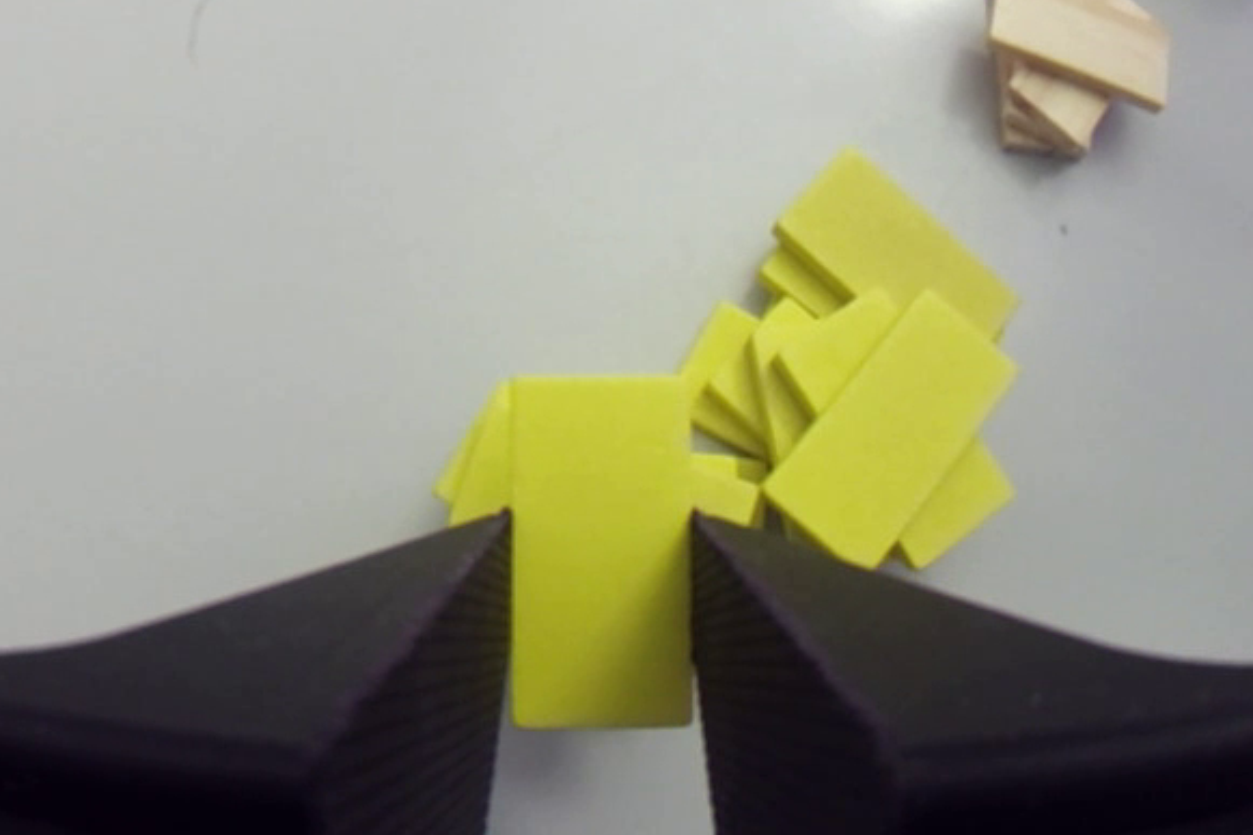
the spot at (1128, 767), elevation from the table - 0.125m.
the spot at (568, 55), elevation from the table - 0.000m.
